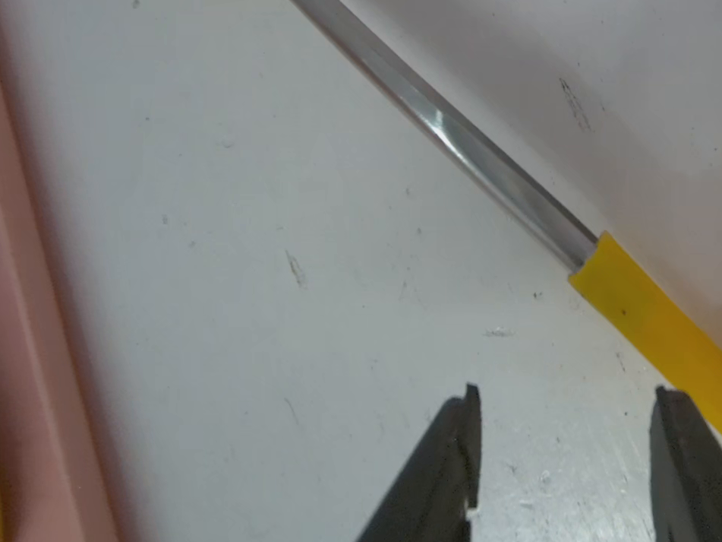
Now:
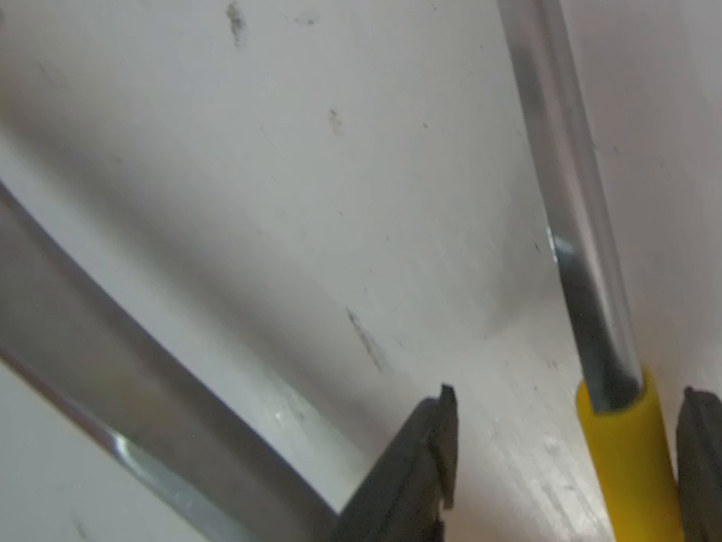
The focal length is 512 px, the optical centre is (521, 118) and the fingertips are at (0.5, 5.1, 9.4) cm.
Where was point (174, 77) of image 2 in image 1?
out of view
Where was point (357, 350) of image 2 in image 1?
[567, 116]
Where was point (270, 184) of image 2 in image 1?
out of view
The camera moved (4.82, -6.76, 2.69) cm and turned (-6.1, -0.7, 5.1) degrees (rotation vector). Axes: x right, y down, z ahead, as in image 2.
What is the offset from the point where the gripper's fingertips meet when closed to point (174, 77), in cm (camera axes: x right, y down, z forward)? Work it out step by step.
Same point in image 1: out of view, so can't triangulate
Depth ~ 11.8 cm
Right of the camera = (x - centre x) * depth / focal length = (174 - 521) * 11.8 / 512 = -8.0 cm
Down from the camera = (y - centre y) * depth / focal length = (77 - 118) * 11.8 / 512 = -0.9 cm
Offset = (right, down, depth) - fingertips = (-8.0, -0.9, 11.8) - (0.5, 5.1, 9.4) = (-8.5, -6.0, 2.4) cm
Between the fingers? no
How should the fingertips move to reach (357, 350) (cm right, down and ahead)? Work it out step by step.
Same point in image 1: (567, 116)
Lens distortion: small
Corrected for the turn = (567, 116) rotated by (6.1, 0.7, -5.1) degrees = (571, 57)
Parallax in y = 57 - 350 = -293 px
Pixels from centre = 57 - 118 = -61 px
Depth = (focal length * move down - pixels from centre * move ahead) / parallax = (512 * (-6.76) - (-61) * 2.69) / (-293) = (-3461.12 - (-164.09)) / (-293) = -3297.03 / (-293) = 11.3 cm
Right of the camera ~ -3.7 cm
Down from the camera ~ 4.8 cm
Offset = (right, down, depth) - fingertips = (-3.7, 4.8, 11.3) - (0.5, 5.1, 9.4) = (-4.2, -0.3, 1.9) cm
Between the fingers? no
